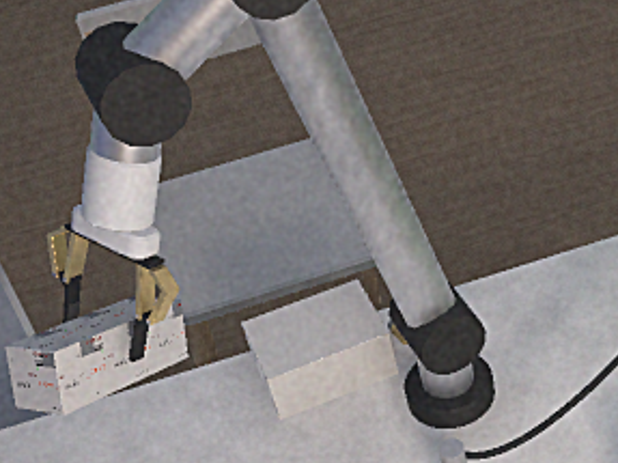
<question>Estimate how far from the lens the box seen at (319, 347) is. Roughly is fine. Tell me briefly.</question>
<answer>The z-distance from the camera to the box seen at (319, 347) is 1.7 m.</answer>
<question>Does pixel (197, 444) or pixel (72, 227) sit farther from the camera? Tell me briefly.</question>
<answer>Comparing pixel (72, 227) and pixel (197, 444), the more distant object is pixel (197, 444).</answer>
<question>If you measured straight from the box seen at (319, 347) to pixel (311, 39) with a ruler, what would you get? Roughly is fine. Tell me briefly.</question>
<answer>The estimated distance from pixel (311, 39) to the box seen at (319, 347) is 0.5 m.</answer>
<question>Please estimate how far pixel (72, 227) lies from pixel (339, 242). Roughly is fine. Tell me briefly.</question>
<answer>Measured point to point, pixel (72, 227) and pixel (339, 242) are 1.1 m apart.</answer>
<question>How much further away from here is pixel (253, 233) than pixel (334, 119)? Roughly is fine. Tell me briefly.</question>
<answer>From the camera, pixel (253, 233) is more distant than pixel (334, 119) by 1.1 m.</answer>
